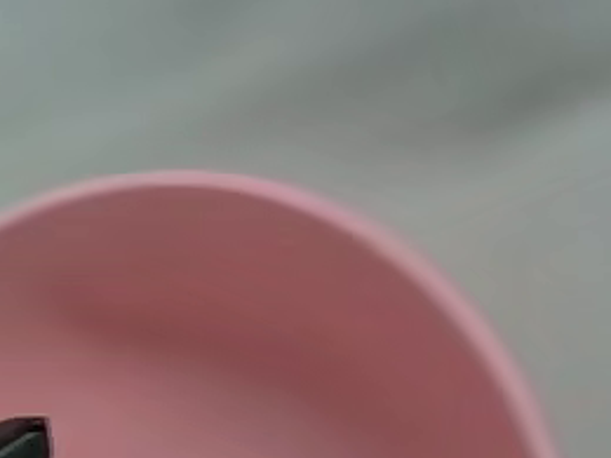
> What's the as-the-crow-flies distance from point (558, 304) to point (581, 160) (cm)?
3cm
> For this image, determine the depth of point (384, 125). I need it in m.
0.21m
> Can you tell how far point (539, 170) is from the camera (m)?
0.19m
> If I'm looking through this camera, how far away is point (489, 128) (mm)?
200mm
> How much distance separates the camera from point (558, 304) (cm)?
17cm
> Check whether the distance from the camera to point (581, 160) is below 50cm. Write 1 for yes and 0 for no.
1
